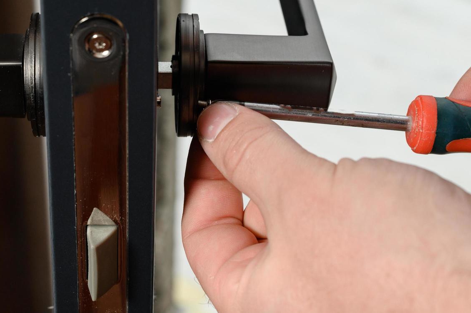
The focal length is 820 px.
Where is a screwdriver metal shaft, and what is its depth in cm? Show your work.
Position in the image: (333, 117)
Endpoints: (233, 102), (410, 124)
Apparent span = √((410 − 233)² + (124 − 102)²) = 178 px
Real span ≈ 7.5 cm
Depth = focal length × real span ÷ apparent span = 820 × 7.5 ÷ 178 = 34.6 cm
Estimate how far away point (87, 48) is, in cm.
28.1
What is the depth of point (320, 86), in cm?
33.3
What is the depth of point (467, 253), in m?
0.289
